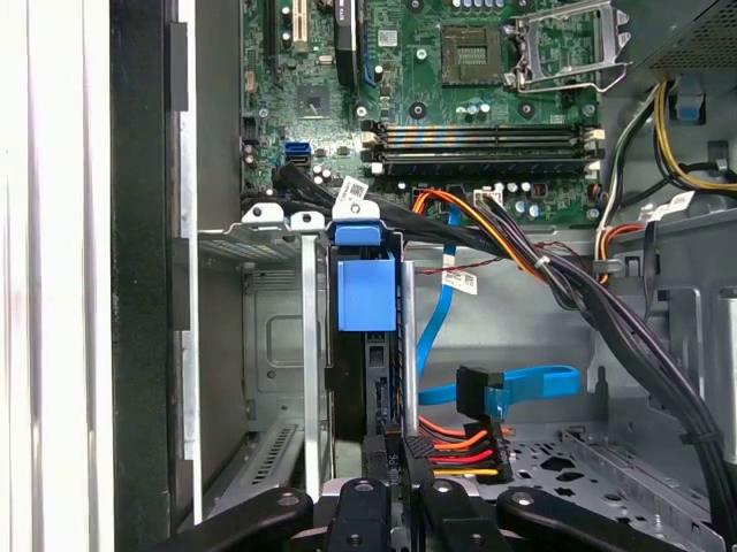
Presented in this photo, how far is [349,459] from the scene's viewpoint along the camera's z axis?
0.172m

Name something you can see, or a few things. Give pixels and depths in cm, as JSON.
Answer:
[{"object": "disk", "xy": [366, 304], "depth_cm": 17.0}, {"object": "metal drive cage", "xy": [271, 224], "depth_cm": 17.1}]

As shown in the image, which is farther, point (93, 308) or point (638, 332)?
point (93, 308)

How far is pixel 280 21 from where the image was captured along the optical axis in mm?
310

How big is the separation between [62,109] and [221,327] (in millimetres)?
218

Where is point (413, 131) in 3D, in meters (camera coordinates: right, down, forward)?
(0.032, -0.103, 0.309)

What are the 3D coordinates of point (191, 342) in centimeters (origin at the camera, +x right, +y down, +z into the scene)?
(-6.1, 2.1, 15.8)

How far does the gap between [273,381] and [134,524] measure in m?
0.171

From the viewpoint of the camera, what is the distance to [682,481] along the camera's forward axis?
242 mm

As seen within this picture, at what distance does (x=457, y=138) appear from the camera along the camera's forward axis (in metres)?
0.306

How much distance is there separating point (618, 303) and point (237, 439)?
0.763 ft

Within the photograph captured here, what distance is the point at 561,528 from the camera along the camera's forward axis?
95 millimetres

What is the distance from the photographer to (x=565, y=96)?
0.316 m

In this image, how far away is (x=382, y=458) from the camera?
0.141 metres

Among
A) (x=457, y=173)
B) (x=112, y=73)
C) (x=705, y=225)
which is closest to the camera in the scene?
(x=112, y=73)

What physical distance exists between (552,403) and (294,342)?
191mm

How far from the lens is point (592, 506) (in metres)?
0.222

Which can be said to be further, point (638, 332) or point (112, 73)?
point (638, 332)
